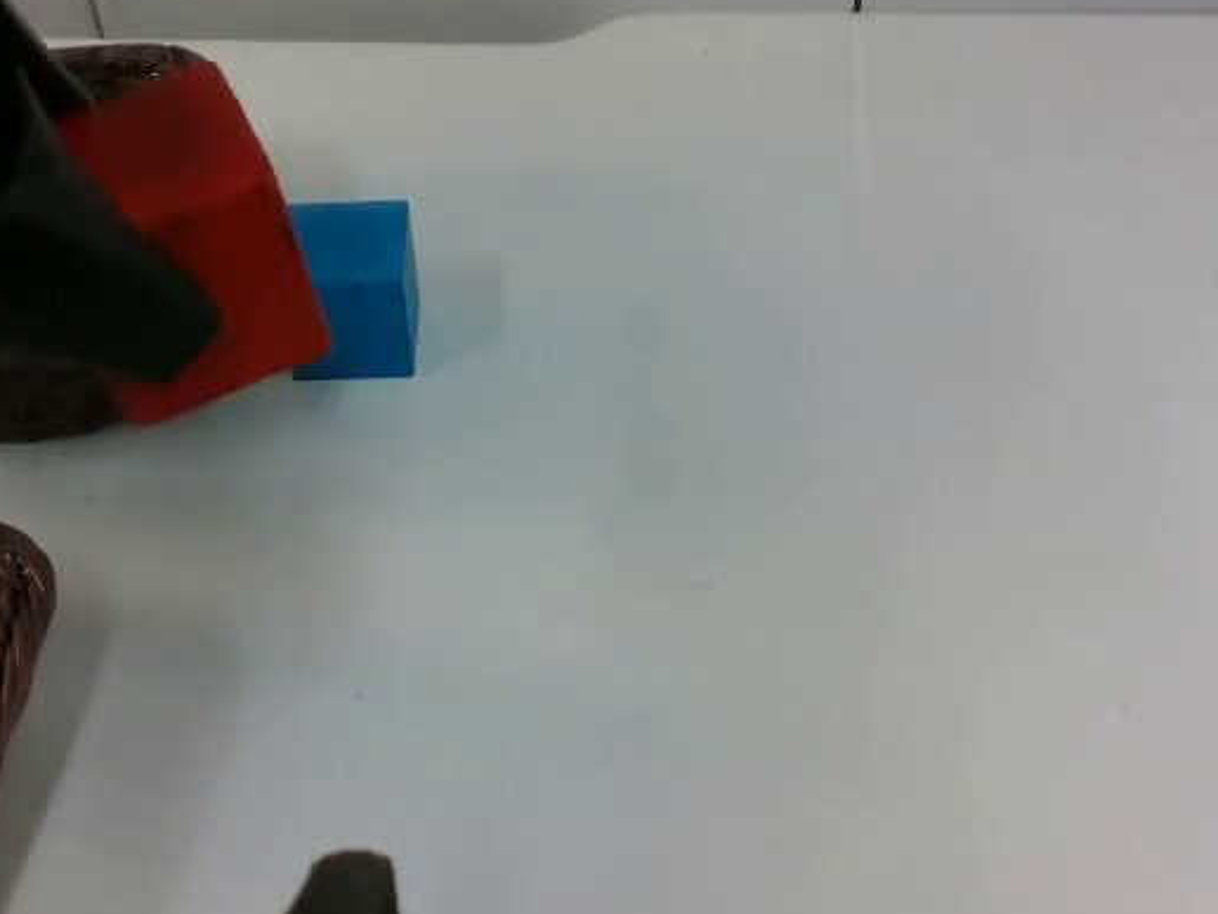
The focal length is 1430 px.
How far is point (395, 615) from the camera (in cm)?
49.3
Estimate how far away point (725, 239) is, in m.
0.615
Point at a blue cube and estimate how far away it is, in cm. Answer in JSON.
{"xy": [359, 253], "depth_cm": 54.2}
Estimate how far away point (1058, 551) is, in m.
0.495
